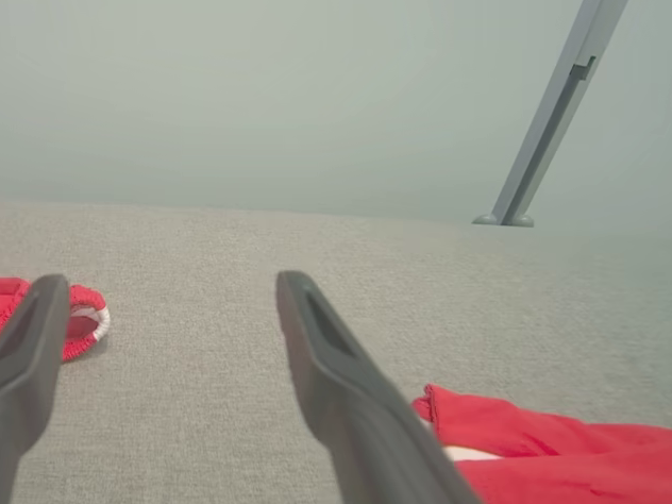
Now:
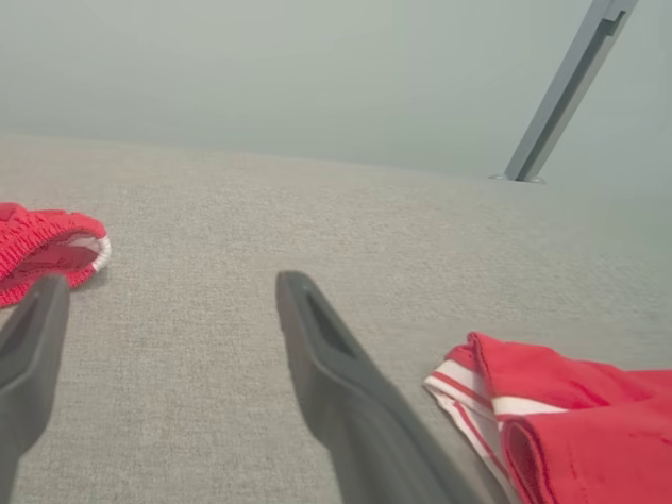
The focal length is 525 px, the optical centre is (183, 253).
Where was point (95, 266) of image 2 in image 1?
[95, 335]
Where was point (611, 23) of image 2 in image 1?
[583, 68]
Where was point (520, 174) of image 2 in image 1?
[506, 217]
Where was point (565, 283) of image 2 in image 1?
[546, 330]
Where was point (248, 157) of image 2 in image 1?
[239, 216]
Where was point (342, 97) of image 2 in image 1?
[330, 148]
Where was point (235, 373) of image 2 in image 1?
[230, 436]
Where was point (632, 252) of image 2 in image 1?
[612, 295]
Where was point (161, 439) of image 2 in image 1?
out of view
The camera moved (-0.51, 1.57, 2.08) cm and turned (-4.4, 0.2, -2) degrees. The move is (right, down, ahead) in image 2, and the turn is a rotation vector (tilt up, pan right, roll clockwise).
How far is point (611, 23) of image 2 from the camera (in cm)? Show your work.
Match in image 1: (583, 68)
Lens distortion: too large to triangulate
Depth by eye ~ 72.5 cm
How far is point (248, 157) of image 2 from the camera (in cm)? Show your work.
Match in image 1: (239, 216)
Lens distortion: small
Corrected for the turn = (239, 216) rotated by (4.4, -0.2, 2) degrees = (240, 177)
Parallax in y = 177 - 157 = 20 px
Pixels from centre = 177 - 253 = -76 px
Depth = (focal length * move down - pixels from centre * move ahead) / parallax = (525 * 1.57 - (-76) * 2.08) / 20 = (824.25 - (-158.08)) / 20 = 982.33 / 20 = 49.1 cm
